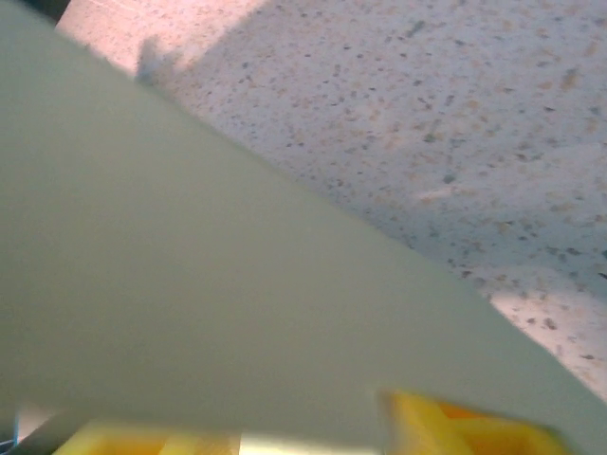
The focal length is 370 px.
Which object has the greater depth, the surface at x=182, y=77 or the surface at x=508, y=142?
the surface at x=182, y=77
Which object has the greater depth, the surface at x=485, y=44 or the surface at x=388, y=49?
the surface at x=388, y=49
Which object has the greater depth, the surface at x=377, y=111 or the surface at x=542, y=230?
the surface at x=377, y=111
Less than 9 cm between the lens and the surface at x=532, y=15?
no
